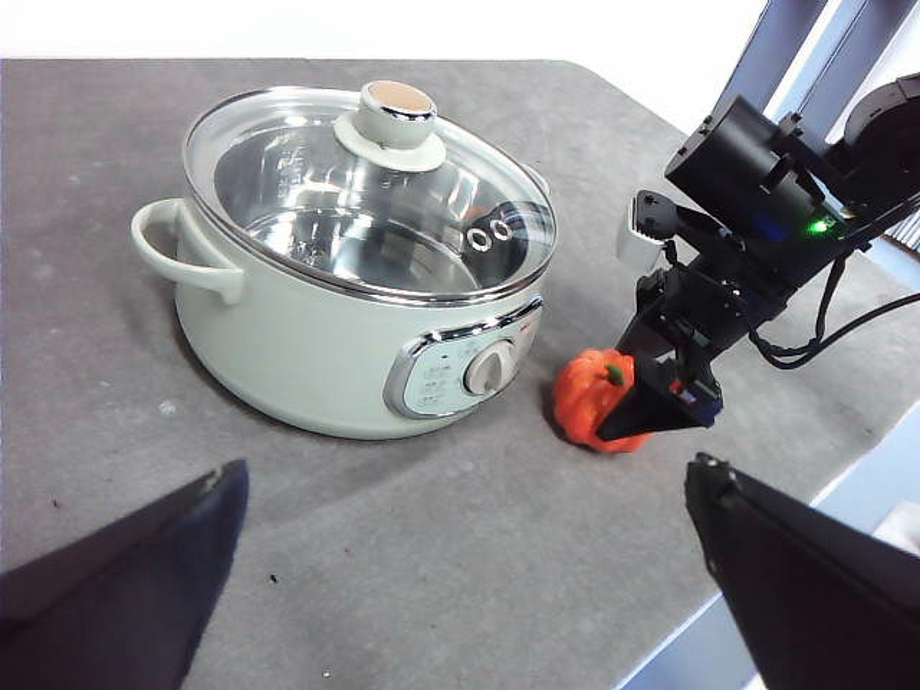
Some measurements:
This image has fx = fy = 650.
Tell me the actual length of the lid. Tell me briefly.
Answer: Best guess, 23.8 cm.
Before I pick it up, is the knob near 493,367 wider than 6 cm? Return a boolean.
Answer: False
